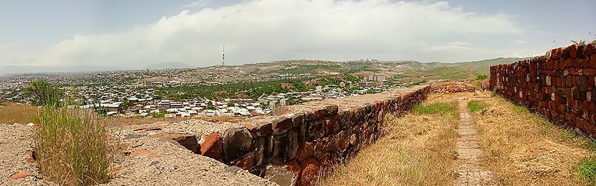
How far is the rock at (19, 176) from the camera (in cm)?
227.5
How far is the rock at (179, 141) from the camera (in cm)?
328.3
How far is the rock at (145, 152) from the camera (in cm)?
292.6
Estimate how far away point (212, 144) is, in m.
3.326
